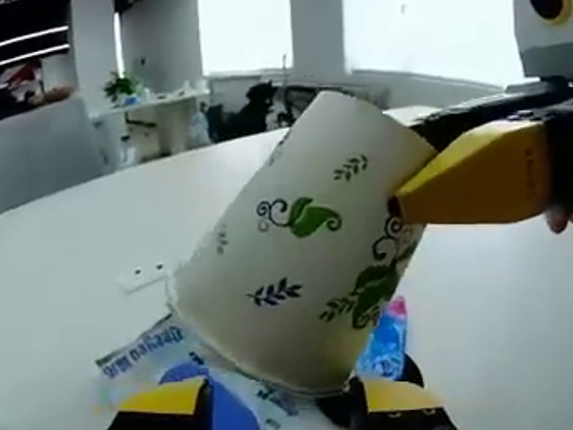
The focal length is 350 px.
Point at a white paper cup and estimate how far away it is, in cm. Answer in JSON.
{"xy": [286, 288], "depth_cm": 9.5}
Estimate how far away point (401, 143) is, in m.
0.09
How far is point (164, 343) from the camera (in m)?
0.33
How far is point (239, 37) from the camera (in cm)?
352.6
